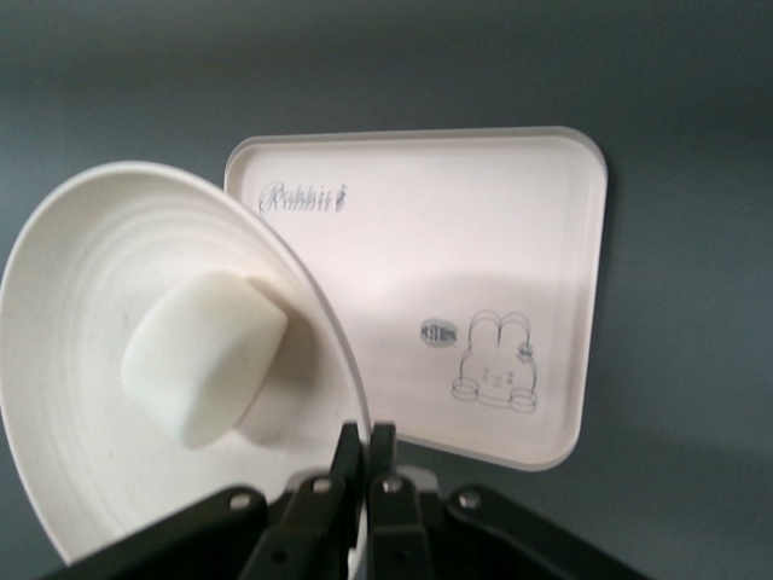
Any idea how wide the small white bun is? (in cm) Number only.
5.2
